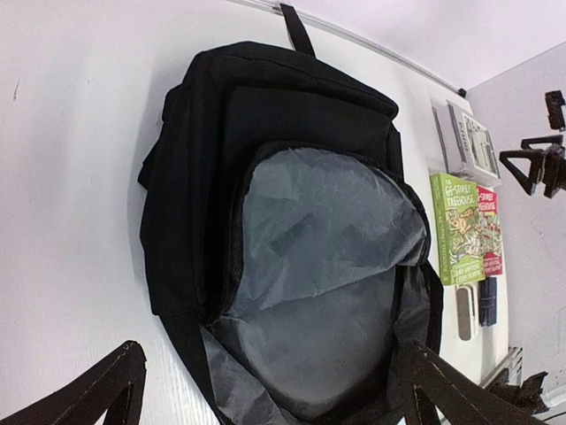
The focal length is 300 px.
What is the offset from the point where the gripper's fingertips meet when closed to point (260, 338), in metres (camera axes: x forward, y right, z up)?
(0.170, -0.014, -0.071)

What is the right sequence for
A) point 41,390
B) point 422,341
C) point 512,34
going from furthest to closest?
point 512,34
point 422,341
point 41,390

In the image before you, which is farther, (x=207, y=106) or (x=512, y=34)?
(x=512, y=34)

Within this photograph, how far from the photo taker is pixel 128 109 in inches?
10.71

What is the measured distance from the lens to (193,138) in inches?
8.26

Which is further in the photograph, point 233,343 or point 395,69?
point 395,69

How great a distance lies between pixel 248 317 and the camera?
26.3 cm

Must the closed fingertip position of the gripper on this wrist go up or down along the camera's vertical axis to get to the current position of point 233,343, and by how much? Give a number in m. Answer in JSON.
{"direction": "down", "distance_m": 0.073}

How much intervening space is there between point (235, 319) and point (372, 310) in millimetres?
177

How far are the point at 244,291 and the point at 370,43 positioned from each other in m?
0.545

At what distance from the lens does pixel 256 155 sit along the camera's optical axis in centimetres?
22.4

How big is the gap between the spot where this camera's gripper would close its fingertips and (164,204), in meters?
0.149

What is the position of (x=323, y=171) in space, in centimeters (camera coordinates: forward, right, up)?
(25.8, 4.1, 3.1)

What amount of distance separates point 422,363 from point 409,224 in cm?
29.8

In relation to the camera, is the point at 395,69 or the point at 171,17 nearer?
the point at 171,17

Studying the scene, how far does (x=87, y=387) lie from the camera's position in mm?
59

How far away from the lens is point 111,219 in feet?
0.807

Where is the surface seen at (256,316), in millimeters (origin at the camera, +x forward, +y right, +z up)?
(267, -18, -102)

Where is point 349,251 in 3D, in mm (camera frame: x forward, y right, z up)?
(303, 77, -46)

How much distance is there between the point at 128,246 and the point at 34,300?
0.105 metres

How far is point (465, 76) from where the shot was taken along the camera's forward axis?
0.654m

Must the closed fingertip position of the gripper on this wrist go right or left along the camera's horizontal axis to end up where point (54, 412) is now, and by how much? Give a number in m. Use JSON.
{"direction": "left", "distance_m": 0.052}

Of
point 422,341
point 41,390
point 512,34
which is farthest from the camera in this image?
point 512,34

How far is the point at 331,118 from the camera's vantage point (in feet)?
0.967

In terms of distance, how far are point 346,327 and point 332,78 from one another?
0.272 m

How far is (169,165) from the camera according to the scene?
0.207 meters

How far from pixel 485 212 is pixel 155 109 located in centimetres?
65.8
